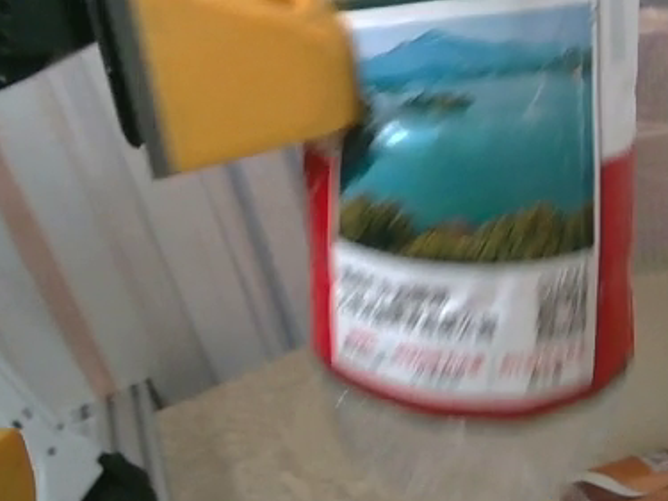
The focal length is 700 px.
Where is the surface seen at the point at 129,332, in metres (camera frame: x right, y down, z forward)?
(-0.237, 0.094, 0.823)

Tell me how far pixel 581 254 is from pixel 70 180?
0.707m

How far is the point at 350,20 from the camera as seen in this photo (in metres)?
0.101

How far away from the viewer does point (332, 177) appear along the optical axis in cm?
11.3

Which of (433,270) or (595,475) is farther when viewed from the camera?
(595,475)

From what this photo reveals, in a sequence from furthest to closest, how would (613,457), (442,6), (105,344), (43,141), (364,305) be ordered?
(105,344), (43,141), (613,457), (364,305), (442,6)

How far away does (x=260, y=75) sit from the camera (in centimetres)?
10.7

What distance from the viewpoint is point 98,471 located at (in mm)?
495

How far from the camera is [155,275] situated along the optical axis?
31.76 inches

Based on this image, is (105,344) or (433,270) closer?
(433,270)

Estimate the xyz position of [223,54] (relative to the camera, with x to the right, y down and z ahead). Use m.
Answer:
(-0.017, -0.030, 0.107)

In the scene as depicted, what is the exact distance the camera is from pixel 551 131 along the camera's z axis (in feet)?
0.319

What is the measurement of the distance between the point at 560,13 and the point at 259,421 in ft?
2.243

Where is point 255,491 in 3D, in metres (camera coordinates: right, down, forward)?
(-0.071, 0.219, 0.655)

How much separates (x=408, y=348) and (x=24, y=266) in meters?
0.726

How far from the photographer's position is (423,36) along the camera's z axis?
0.096 metres

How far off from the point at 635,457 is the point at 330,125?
49.0cm

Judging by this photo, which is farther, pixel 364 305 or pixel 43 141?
pixel 43 141

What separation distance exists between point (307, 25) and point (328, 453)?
0.610 metres

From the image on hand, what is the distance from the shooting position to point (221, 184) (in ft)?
2.594

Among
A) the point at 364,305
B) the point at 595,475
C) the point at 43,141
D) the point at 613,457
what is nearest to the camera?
the point at 364,305

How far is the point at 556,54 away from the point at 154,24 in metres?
0.061

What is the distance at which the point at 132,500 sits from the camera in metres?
0.509
